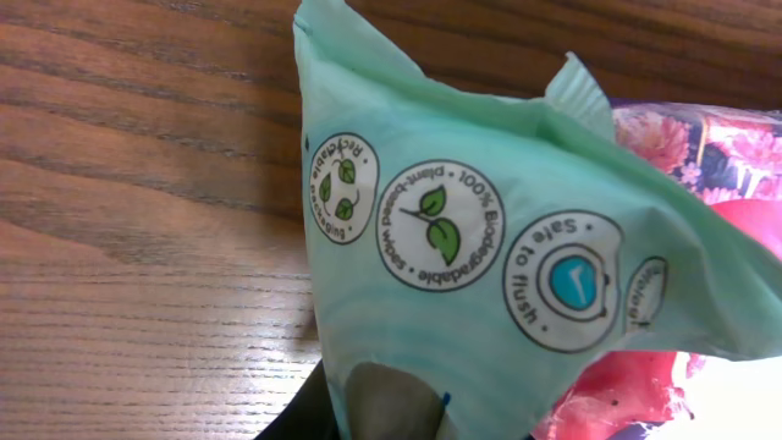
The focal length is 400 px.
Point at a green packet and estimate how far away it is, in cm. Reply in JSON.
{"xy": [515, 252], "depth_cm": 6.4}
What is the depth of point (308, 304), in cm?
12.4
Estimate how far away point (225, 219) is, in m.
0.11
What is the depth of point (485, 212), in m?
0.07
